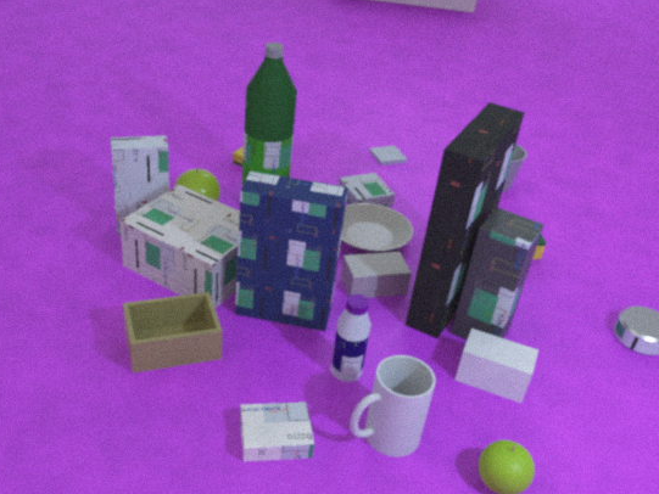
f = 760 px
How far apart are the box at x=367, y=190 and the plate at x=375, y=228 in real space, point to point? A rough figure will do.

About 0.1 m apart.

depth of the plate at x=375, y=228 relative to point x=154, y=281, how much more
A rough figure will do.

I'd say 0.2 m.

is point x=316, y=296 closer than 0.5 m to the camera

no

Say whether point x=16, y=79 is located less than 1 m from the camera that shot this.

no

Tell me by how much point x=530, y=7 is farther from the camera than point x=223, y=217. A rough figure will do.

That's about 1.4 m.

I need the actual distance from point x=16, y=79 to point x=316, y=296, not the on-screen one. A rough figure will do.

It's about 1.1 m.

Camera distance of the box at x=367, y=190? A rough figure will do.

1.5 m, roughly.

